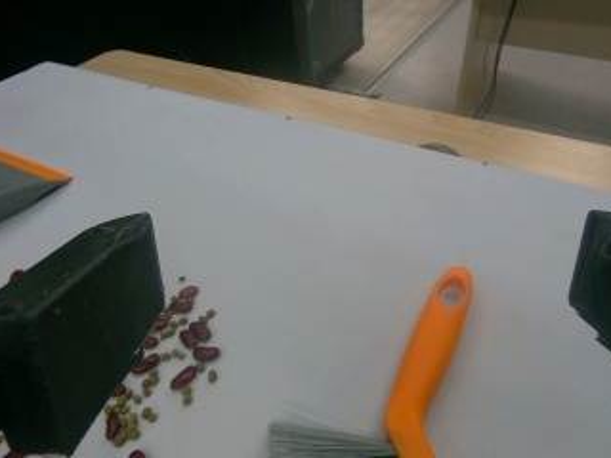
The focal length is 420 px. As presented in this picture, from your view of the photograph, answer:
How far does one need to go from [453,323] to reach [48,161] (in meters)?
0.402

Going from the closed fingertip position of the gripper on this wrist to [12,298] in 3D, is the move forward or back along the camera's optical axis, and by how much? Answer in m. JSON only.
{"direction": "back", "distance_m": 0.051}

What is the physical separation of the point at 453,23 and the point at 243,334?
2637mm

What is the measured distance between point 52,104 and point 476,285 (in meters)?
0.510

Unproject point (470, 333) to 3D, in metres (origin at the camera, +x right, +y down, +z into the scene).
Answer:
(0.099, 0.063, 0.242)

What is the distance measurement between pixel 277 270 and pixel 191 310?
62mm

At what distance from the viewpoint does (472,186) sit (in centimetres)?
33.6

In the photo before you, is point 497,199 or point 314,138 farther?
point 314,138

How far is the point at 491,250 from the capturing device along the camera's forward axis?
28.5 cm

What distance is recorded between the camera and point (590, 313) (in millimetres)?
74

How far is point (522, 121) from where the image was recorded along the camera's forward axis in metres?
1.409

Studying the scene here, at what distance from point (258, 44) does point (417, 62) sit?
0.949 meters

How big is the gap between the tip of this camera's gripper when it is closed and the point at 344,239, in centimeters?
19.7

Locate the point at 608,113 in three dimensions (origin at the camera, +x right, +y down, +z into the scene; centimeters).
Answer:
(107.9, -41.2, 139.5)

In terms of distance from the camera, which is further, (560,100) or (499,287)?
(560,100)

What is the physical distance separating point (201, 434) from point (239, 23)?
1.373 meters

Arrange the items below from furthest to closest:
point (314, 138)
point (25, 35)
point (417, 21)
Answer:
point (417, 21) > point (25, 35) > point (314, 138)

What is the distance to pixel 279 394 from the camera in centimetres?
23.0

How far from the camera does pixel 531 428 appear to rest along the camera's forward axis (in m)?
0.202

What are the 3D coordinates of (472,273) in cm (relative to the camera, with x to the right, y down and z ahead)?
(11.3, 3.0, 27.3)

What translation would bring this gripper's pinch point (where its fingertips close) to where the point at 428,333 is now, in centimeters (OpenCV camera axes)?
(5.2, 5.2, 11.7)

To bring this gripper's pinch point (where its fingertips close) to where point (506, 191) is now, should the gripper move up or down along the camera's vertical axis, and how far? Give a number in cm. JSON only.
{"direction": "up", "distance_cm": 3.7}

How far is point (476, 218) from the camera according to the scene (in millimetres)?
309

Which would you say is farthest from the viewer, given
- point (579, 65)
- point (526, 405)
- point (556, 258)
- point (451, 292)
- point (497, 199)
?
point (579, 65)

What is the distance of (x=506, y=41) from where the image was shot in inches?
50.84

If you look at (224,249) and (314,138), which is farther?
(314,138)

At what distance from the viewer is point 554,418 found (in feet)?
0.666
